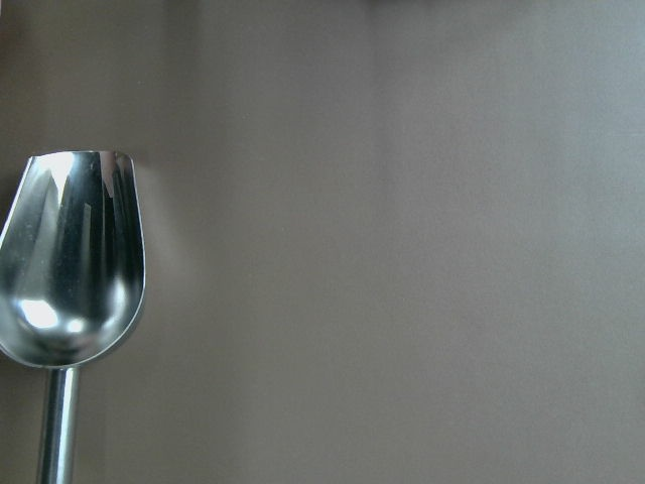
the spot at column 197, row 462 depth (from camera):
314 millimeters
the spot at column 512, row 87 depth (from camera):
342 millimeters
the spot at column 610, row 414 depth (from camera):
325 millimeters
the spot at column 394, row 104 depth (from camera):
339 millimeters
the spot at column 354, row 19 depth (from camera):
343 millimeters
the spot at column 176, row 298 depth (from camera):
323 millimeters
